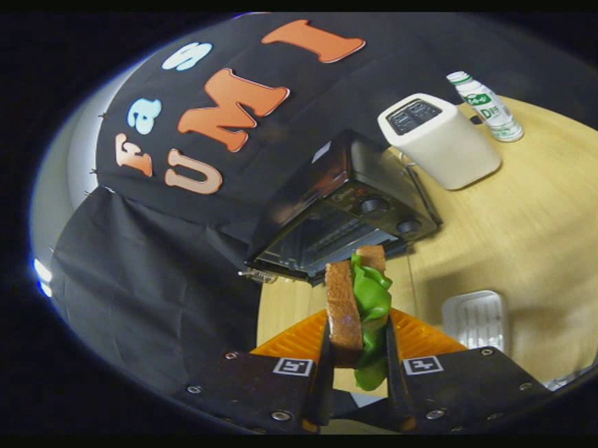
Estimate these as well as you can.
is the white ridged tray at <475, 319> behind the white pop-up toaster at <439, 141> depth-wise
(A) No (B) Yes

A

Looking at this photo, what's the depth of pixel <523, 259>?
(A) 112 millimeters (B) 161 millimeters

B

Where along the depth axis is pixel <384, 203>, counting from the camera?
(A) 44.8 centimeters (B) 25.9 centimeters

B

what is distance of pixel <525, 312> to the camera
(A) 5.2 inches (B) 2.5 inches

A

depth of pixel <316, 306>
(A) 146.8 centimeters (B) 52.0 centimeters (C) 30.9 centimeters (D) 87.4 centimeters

B

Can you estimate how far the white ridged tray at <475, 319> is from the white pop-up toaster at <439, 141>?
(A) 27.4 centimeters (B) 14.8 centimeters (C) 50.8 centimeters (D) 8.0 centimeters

A

